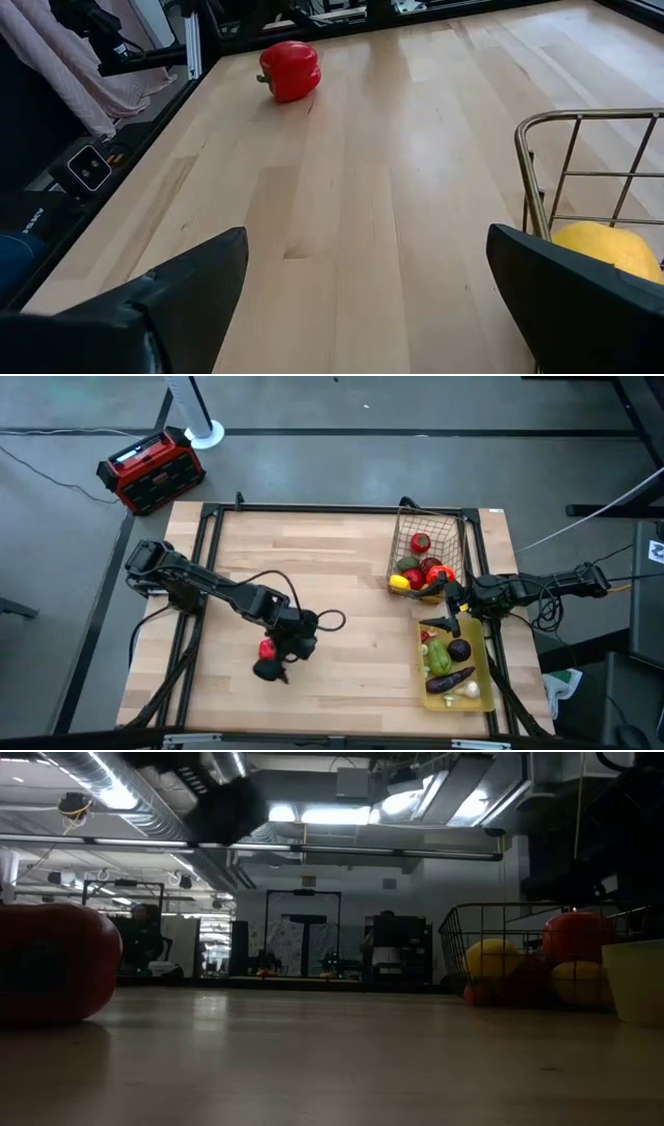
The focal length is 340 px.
Q1. The lemon at (613,249): how far in front of the fingers, along the direction the hand points, in centimeters?
A1. 3.9 centimetres

Q2. In the wrist camera image, what side-to-side and up-down translation aligns the tool tip with the lemon at (613,249), in centimeters?
A2. right by 11.9 centimetres / down by 2.5 centimetres

